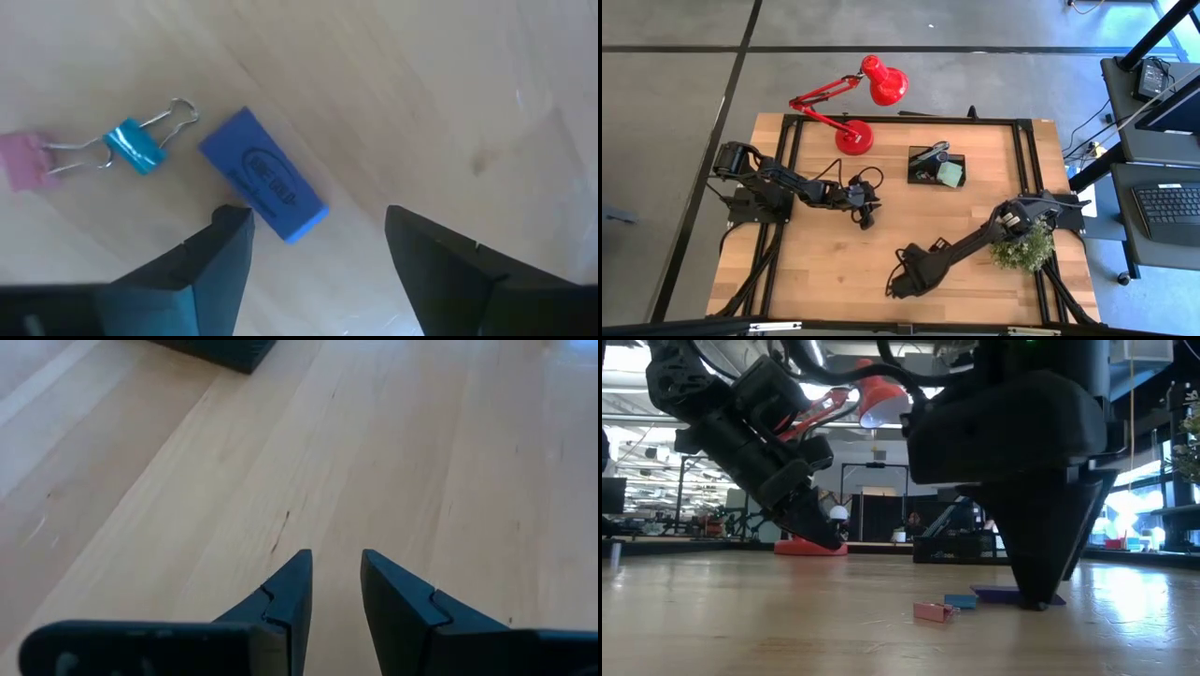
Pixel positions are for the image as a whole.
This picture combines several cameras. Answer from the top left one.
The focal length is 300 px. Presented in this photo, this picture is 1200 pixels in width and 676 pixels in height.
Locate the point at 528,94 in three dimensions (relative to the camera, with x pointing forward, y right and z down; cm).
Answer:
(11.3, 8.5, -2.8)

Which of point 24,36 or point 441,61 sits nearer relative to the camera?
point 24,36

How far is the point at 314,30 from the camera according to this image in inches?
3.45

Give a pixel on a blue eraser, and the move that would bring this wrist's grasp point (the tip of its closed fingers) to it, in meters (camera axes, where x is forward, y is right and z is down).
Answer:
(265, 186), offset (-0.016, -0.021, -0.013)

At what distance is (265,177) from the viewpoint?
92mm

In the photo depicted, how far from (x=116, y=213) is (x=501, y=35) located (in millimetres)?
136

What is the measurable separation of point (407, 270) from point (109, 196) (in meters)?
0.09

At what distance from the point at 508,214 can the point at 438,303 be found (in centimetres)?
7.3

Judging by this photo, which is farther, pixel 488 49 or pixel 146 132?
pixel 488 49

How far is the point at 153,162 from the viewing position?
0.270ft

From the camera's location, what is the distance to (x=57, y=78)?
75 millimetres

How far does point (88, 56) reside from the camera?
2.98 inches

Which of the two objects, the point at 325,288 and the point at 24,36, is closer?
the point at 24,36

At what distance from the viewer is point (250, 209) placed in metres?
0.10

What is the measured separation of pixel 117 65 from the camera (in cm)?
7.8

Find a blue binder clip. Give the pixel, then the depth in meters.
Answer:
[140, 147], 0.081 meters

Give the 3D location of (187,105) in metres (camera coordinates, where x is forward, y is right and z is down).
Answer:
(0.084, -0.031, -0.017)

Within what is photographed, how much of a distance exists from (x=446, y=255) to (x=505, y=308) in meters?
0.02

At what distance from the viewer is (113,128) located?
0.08 meters

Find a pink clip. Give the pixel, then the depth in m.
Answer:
[19, 161], 0.077 m
